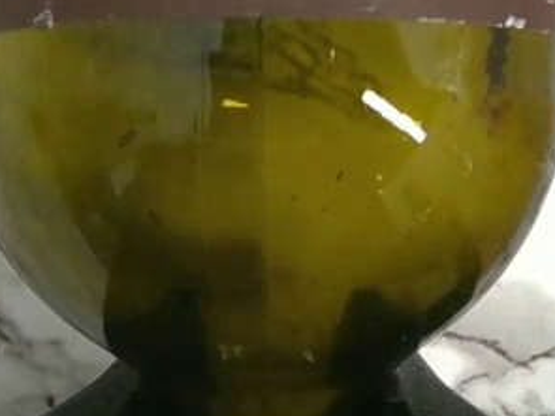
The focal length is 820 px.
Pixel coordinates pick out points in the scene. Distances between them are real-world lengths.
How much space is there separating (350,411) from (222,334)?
0.97 inches

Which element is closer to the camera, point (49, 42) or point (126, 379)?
point (49, 42)

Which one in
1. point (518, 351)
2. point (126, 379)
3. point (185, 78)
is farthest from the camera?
point (518, 351)

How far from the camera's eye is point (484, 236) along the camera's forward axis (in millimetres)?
89

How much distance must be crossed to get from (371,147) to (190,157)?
0.056 ft

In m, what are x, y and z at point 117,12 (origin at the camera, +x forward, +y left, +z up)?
(0.074, 0.014, 0.017)

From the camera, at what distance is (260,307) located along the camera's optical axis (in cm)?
8.5

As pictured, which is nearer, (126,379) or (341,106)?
(341,106)

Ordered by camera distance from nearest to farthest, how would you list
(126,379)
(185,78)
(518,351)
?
(185,78), (126,379), (518,351)

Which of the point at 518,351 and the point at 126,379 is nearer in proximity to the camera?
the point at 126,379

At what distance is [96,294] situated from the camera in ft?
0.29

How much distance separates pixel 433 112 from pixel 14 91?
0.04 metres

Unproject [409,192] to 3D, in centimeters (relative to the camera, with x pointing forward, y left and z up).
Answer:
(8.1, -1.3, 0.1)

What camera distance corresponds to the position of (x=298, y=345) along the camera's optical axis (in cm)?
8.8

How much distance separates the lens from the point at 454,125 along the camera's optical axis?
81mm

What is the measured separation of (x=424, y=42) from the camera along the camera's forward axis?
77 millimetres

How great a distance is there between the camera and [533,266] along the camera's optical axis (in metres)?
0.20

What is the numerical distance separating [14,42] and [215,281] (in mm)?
30

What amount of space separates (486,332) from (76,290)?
0.427ft

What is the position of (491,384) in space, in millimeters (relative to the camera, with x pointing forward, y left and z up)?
(200, -53, -44)

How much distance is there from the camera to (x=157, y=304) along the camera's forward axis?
8.7 cm

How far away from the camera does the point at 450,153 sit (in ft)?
0.27

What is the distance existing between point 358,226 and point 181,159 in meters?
0.02
